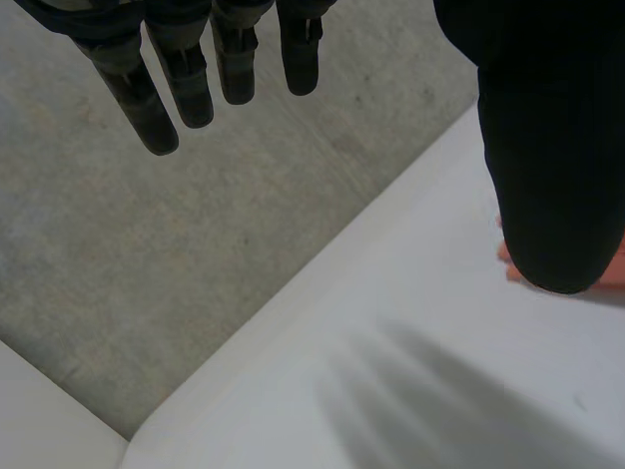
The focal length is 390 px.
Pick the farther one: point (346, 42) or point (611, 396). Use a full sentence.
Looking at point (346, 42) and point (611, 396), the one further back is point (346, 42).
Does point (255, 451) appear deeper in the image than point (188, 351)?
no
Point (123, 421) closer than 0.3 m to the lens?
no
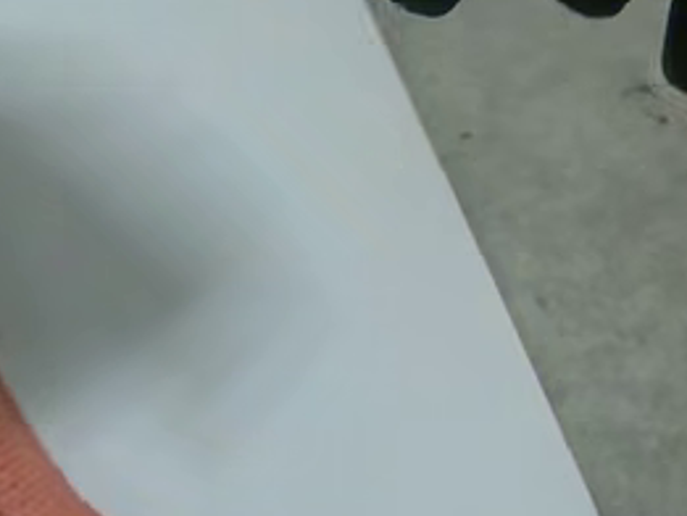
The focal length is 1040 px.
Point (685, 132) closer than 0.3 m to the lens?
no
